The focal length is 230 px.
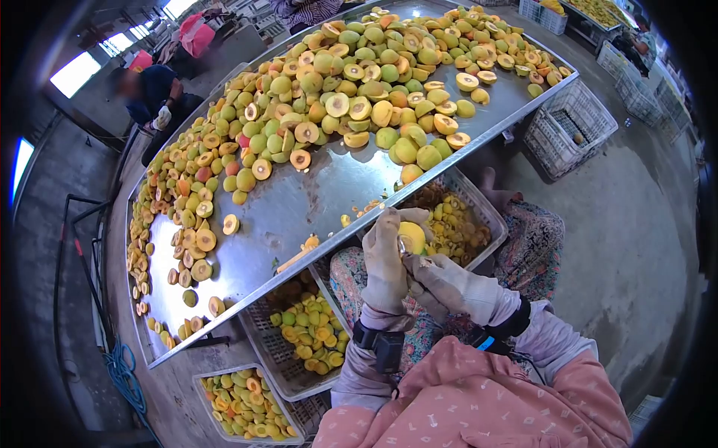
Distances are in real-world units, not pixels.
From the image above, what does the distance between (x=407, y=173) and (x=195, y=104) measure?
121.4 cm

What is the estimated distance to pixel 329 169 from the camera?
59.5 centimetres

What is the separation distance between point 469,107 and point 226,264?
0.829m

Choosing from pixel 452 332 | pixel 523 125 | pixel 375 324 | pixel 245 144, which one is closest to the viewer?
pixel 375 324

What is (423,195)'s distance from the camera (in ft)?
2.507

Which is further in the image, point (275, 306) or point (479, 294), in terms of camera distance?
point (275, 306)

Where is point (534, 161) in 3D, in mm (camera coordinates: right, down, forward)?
(808, -288, 806)

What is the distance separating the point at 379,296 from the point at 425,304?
6.6 centimetres

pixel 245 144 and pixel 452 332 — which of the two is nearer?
pixel 452 332

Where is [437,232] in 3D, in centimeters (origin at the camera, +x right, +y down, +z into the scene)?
(24.5, 2.6, 68.8)

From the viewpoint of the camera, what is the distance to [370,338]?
0.296 m

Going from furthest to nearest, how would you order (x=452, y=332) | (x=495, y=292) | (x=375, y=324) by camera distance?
1. (x=452, y=332)
2. (x=375, y=324)
3. (x=495, y=292)

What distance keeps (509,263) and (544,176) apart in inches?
26.09

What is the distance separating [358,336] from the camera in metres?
0.307

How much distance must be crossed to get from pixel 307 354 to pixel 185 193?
731 millimetres

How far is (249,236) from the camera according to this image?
605mm

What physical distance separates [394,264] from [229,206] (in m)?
0.604

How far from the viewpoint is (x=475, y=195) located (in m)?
0.597

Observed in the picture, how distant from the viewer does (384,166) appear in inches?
22.01

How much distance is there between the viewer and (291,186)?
2.012ft

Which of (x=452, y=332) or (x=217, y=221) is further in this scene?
(x=217, y=221)

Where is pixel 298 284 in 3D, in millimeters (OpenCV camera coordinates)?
(-252, 249, 911)

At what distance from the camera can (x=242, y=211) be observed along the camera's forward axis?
634 mm
